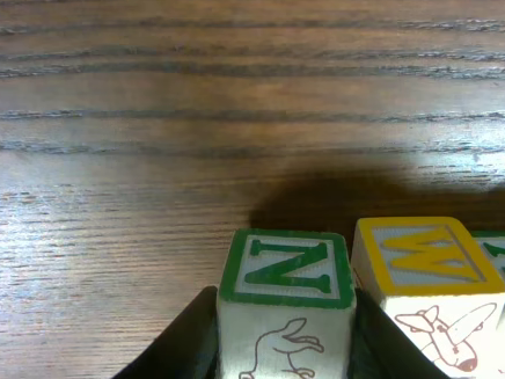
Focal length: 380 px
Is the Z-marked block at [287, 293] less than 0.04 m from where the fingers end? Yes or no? yes
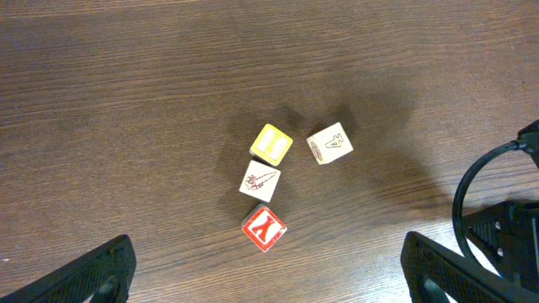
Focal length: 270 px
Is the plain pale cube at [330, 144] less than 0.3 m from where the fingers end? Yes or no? yes
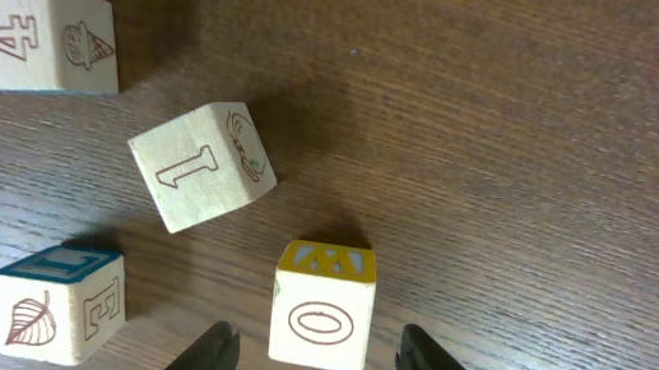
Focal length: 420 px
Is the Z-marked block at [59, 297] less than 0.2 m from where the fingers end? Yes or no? yes
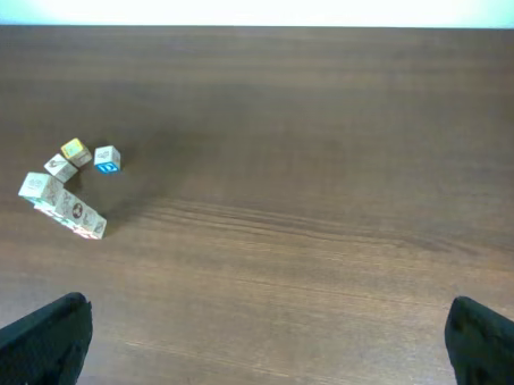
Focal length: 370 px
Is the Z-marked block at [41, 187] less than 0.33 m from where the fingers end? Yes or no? no
